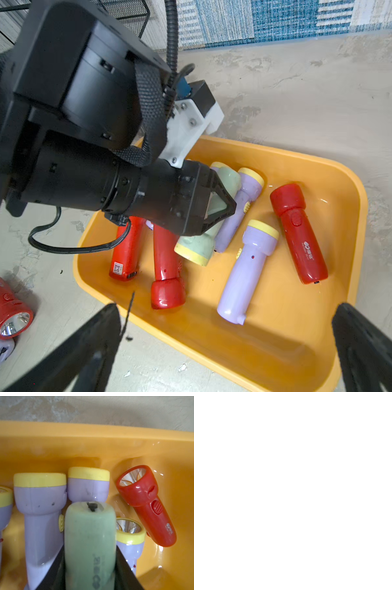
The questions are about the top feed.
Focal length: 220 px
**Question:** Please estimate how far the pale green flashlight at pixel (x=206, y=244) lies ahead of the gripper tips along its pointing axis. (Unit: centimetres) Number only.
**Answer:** 16.3

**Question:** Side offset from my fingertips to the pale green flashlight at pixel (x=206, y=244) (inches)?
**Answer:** left 1.1

